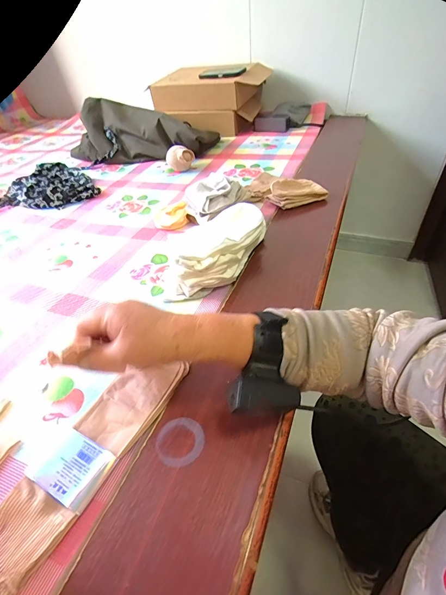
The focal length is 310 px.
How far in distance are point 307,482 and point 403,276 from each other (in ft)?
3.775

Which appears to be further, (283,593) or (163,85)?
(163,85)

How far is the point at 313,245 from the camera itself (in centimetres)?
61.9

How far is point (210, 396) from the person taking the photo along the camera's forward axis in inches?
14.09

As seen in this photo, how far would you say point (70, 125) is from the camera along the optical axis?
152.2 cm

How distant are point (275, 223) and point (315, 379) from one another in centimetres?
42.9

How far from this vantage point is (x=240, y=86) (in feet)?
3.430

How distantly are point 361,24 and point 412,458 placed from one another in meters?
1.210

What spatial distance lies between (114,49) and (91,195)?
4.986ft

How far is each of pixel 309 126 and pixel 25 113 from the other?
5.029 ft

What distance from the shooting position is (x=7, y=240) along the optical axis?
72.9 centimetres

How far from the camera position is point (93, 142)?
3.375ft

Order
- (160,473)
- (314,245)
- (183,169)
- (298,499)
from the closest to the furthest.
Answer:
(160,473) → (314,245) → (298,499) → (183,169)

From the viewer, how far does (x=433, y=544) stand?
25.2cm

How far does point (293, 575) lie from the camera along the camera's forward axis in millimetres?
705

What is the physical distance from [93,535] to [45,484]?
6.7 cm

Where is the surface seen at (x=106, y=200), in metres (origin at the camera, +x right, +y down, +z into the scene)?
(-0.321, -0.267, 0.843)

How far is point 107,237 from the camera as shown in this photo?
2.283ft

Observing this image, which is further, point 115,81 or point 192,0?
point 115,81

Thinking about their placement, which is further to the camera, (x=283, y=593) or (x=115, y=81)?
(x=115, y=81)

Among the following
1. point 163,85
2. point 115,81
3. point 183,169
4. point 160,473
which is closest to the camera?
point 160,473

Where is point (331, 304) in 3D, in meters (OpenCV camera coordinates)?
(0.598, 0.040, 1.689)

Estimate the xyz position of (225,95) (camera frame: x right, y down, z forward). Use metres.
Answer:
(0.010, -0.692, 1.051)
